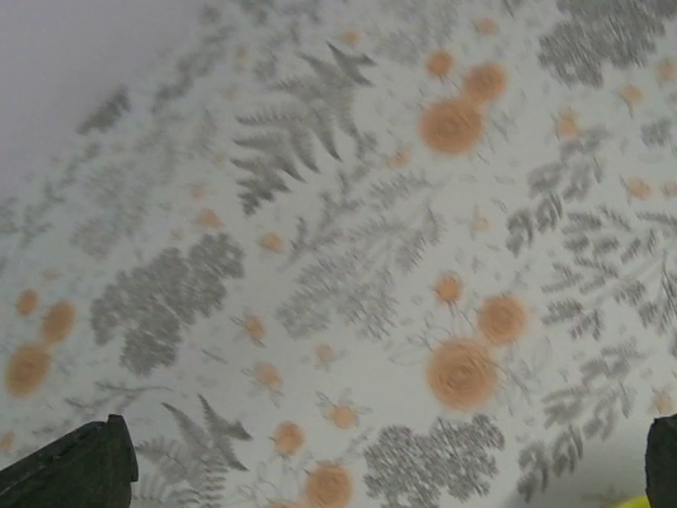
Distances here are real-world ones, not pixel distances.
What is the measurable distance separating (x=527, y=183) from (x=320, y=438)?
21.0 centimetres

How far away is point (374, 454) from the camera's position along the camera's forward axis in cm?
32.9

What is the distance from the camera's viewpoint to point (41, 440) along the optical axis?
0.41 metres

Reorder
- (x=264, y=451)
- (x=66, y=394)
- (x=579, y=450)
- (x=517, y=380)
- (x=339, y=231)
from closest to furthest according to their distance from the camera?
1. (x=579, y=450)
2. (x=517, y=380)
3. (x=264, y=451)
4. (x=339, y=231)
5. (x=66, y=394)

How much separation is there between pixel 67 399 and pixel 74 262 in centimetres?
10.7

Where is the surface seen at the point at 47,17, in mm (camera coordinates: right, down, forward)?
(-219, -179, 425)

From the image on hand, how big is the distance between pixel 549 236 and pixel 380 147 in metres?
0.14

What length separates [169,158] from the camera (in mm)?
455

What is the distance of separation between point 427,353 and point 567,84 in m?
0.21

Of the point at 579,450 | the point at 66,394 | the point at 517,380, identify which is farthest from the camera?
the point at 66,394

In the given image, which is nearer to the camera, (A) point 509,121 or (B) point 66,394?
(A) point 509,121

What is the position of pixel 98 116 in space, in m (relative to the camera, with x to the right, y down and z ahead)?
(-0.211, -0.122, 0.498)

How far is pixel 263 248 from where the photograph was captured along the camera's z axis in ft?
1.31

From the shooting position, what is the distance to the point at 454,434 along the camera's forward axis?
31.8cm

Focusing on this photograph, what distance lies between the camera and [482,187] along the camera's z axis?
1.190 feet

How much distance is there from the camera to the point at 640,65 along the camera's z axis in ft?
1.17

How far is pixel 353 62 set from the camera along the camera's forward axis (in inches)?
16.93

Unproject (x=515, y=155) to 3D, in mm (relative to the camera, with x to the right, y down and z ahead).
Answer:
(119, -66, 363)

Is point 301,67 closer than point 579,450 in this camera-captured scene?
No

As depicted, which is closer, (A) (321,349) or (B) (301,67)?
(A) (321,349)

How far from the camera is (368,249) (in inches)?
14.71

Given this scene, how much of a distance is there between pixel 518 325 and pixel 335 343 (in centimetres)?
11.6

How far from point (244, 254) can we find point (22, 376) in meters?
0.20
